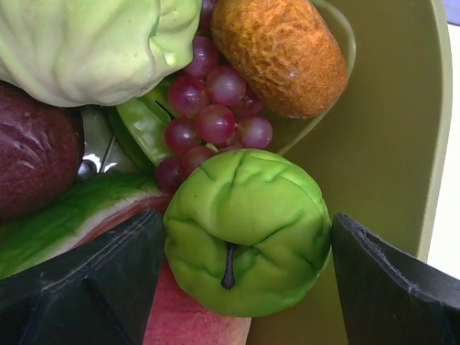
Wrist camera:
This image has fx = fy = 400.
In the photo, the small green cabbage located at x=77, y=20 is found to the left of the gripper.
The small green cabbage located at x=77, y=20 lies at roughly 11.6 cm from the camera.
